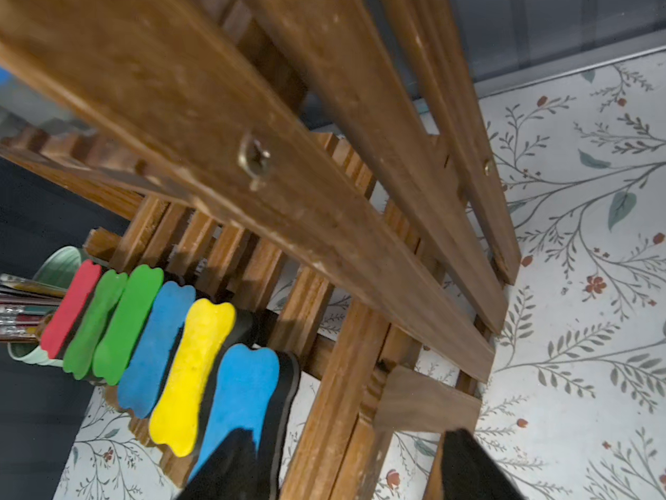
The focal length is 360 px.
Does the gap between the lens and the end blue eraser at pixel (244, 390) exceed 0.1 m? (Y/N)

Y.

